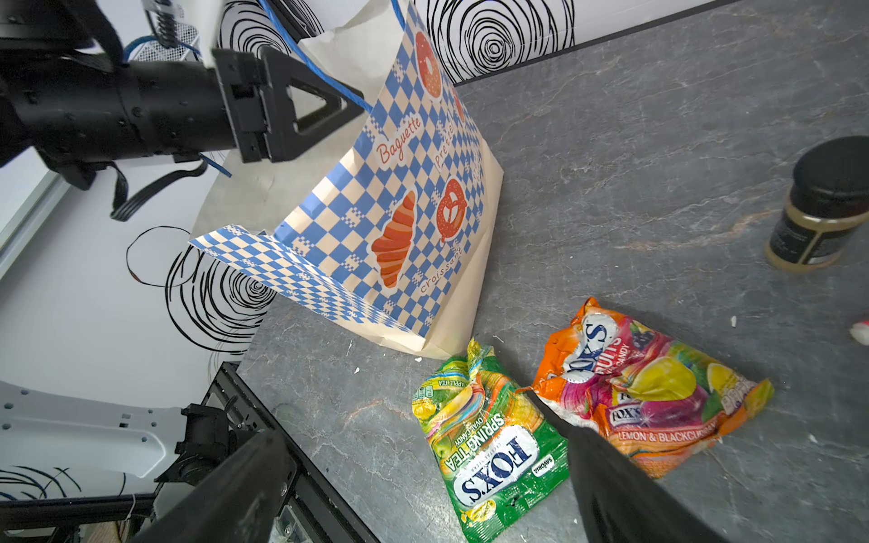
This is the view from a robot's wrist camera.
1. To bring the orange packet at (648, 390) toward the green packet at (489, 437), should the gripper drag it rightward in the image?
no
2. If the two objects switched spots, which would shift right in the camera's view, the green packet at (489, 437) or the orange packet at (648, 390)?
the green packet
